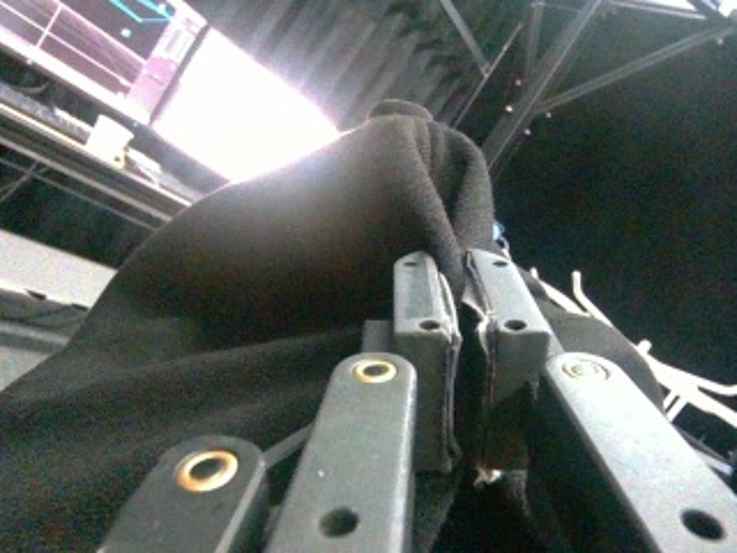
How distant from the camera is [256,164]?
178.1cm

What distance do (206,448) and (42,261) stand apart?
188.0 cm

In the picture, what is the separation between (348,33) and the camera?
2136 mm

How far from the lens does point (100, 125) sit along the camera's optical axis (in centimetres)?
118.4

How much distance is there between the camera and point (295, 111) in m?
1.776

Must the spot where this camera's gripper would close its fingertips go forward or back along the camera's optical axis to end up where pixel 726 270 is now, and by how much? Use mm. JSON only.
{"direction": "forward", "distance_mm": 1045}

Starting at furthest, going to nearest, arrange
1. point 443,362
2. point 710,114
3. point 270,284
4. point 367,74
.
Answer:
point 367,74 > point 710,114 > point 270,284 > point 443,362

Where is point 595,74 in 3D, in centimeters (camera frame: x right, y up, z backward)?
(70.3, 62.4, -149.5)

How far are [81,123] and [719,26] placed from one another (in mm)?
1761

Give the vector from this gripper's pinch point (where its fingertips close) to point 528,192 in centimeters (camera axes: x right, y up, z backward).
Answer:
(50.5, 28.2, -148.5)

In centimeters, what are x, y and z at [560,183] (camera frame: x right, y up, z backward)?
(60.3, 29.2, -152.6)

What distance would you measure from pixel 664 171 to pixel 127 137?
54.71 inches

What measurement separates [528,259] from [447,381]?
1.550m

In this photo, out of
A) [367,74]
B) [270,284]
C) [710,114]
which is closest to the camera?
[270,284]

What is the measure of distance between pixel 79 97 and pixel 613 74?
1.538 meters

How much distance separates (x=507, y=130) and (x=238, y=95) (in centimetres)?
87.8

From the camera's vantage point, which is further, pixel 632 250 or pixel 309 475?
pixel 632 250

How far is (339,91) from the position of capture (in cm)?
222.0

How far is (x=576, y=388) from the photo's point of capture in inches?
2.66

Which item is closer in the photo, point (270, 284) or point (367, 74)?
point (270, 284)

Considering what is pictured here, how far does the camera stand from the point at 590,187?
145.4cm

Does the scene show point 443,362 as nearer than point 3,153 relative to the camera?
Yes

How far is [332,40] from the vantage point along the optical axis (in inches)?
83.06

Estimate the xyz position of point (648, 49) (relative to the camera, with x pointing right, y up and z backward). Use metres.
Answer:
(0.816, 0.662, -1.394)

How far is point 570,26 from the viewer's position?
1.484 metres

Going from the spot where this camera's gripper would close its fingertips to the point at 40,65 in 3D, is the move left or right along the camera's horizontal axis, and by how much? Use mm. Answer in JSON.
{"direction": "left", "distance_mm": 860}

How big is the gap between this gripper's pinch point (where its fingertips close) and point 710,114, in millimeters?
1532
